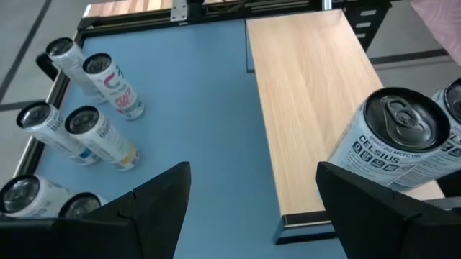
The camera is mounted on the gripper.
The horizontal offset in the image from the tool tip to the placed can @ x=389, y=137 is 0.100m to the right.
The distance from the camera to the placed can @ x=389, y=137 comes out to 0.163m.
